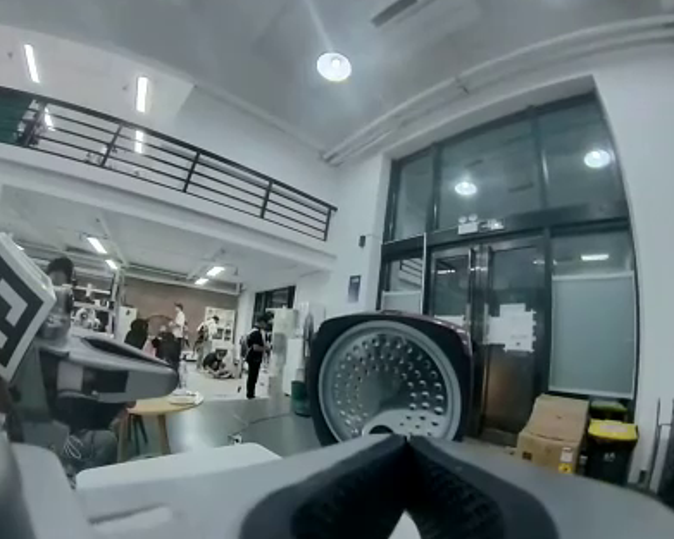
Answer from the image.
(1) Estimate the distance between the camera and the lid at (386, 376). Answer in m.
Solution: 0.35
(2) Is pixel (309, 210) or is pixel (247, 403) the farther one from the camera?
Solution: pixel (309, 210)
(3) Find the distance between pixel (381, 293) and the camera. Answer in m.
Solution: 4.18
